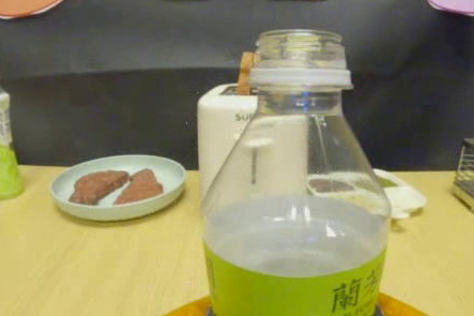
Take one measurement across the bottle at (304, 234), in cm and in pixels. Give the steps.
Physical span ~ 5.6 cm
Opposite edges: (203, 241), (387, 230)
Span in pixels = sqrt((387 - 203)**2 + (241 - 230)**2) = 184 px
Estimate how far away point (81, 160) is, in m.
0.58
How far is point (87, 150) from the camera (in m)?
0.58
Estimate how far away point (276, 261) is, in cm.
9.0
